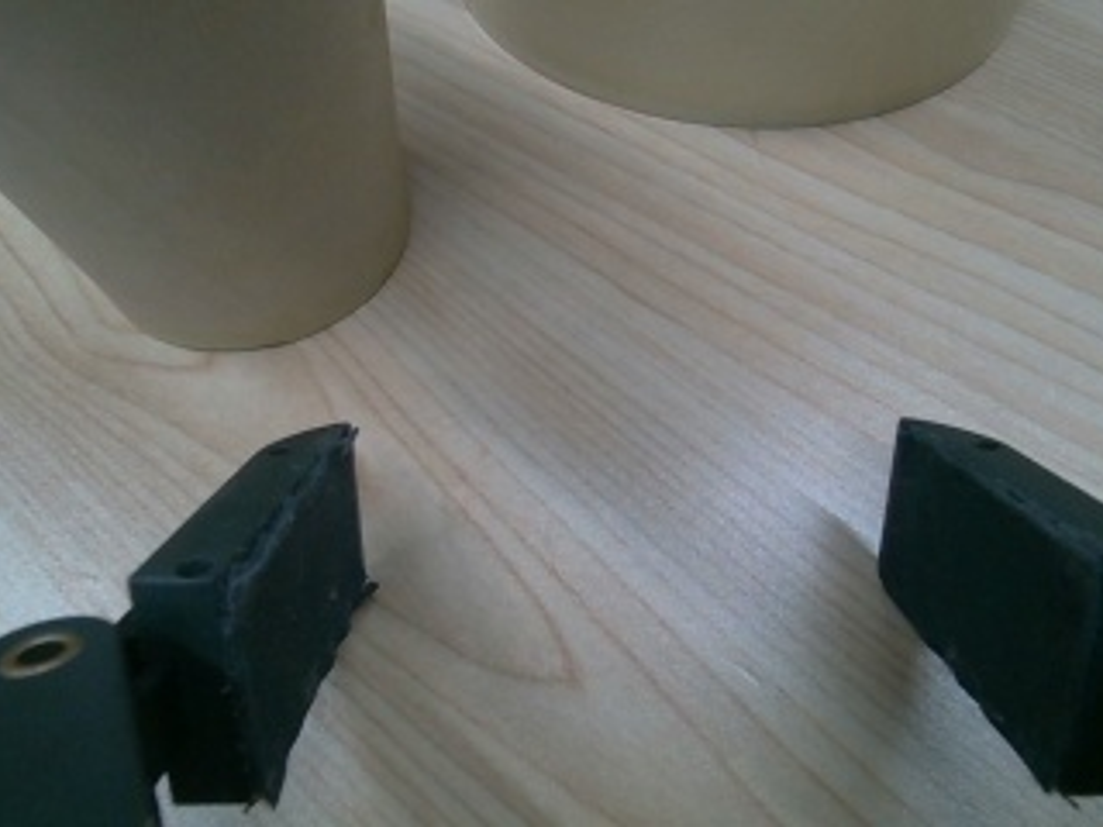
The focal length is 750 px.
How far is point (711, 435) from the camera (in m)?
0.114
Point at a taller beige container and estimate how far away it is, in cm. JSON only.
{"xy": [711, 60], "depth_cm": 13.6}
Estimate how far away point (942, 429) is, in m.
0.086
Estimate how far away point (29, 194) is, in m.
0.091
